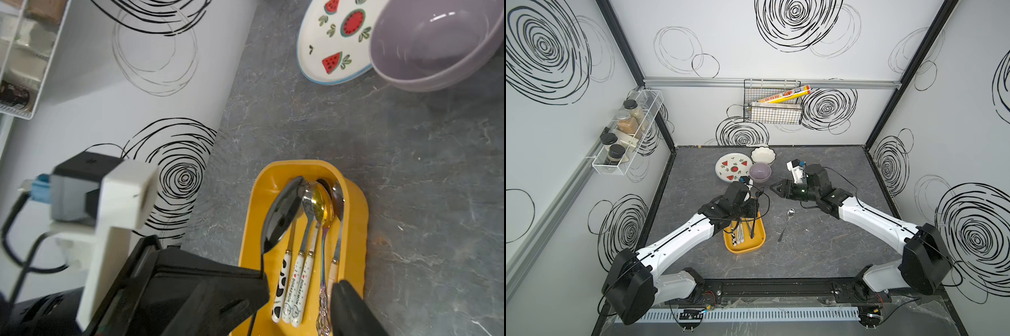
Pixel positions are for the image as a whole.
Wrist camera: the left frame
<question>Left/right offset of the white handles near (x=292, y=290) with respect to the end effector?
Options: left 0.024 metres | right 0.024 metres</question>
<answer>right 0.024 metres</answer>
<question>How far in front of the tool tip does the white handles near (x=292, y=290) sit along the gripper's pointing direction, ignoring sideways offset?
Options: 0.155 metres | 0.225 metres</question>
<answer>0.155 metres</answer>
